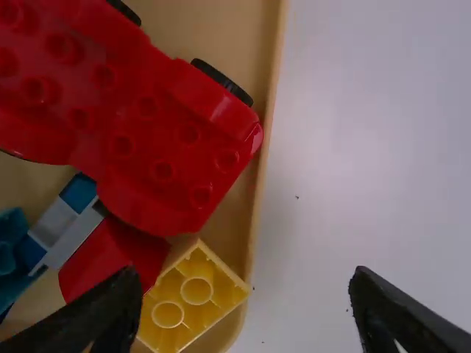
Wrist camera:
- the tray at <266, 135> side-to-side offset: Right by 0.4 inches.
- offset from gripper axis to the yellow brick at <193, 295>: Left by 0.8 inches and down by 0.8 inches.
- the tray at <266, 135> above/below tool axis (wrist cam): Up by 1.5 inches.
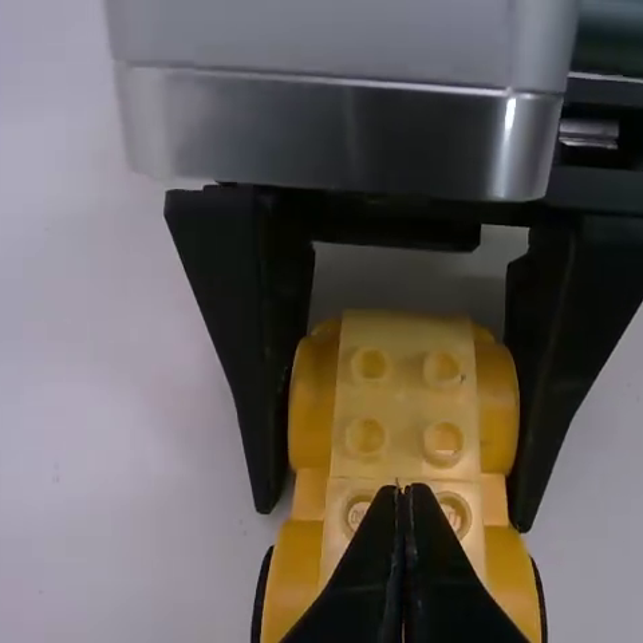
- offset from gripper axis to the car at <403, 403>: Right by 0.0 inches and up by 0.3 inches.
